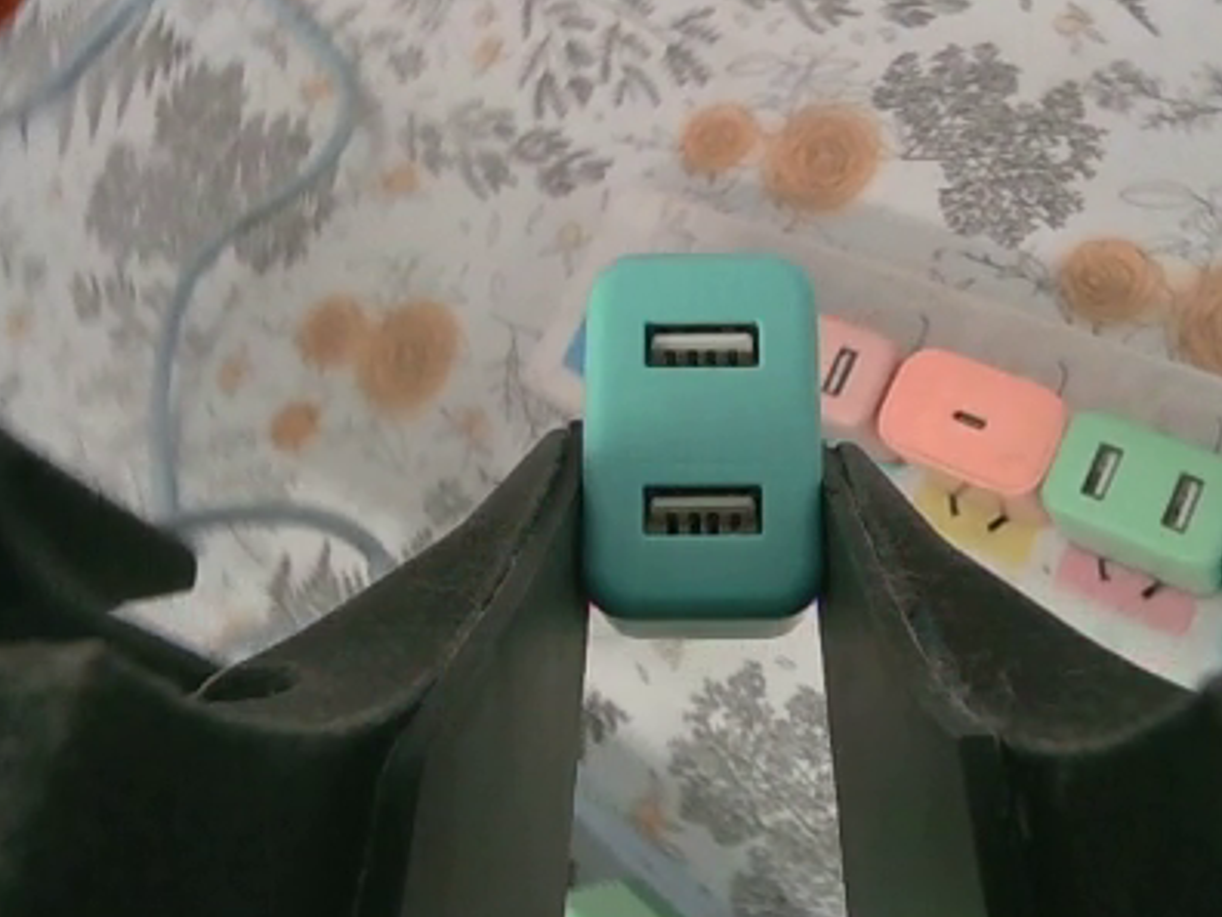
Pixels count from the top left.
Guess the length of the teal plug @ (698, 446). Probably 1.7 in.
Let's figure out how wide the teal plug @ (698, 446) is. Approximately 1.0 in.
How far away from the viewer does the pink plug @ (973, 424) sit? The depth is 11.3 in.
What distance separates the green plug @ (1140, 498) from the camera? Looks like 10.4 in.
